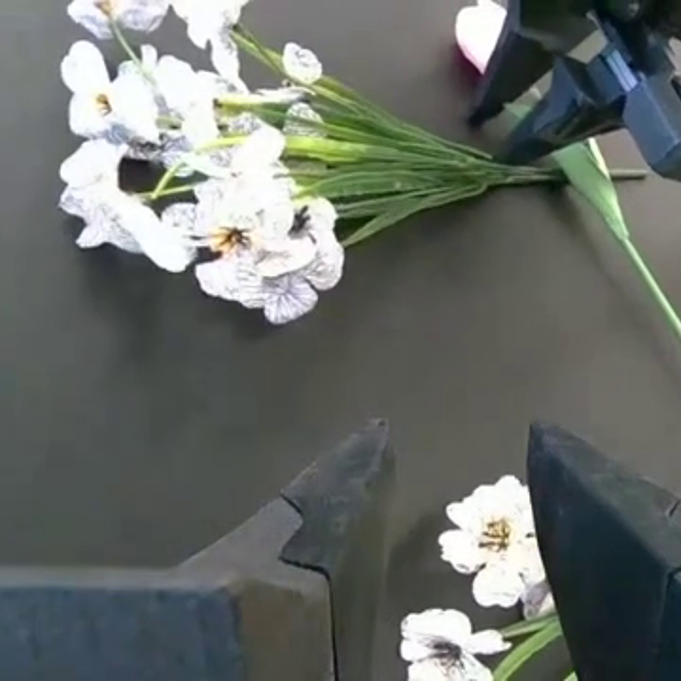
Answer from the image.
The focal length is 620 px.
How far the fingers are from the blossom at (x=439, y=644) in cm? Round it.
13 cm
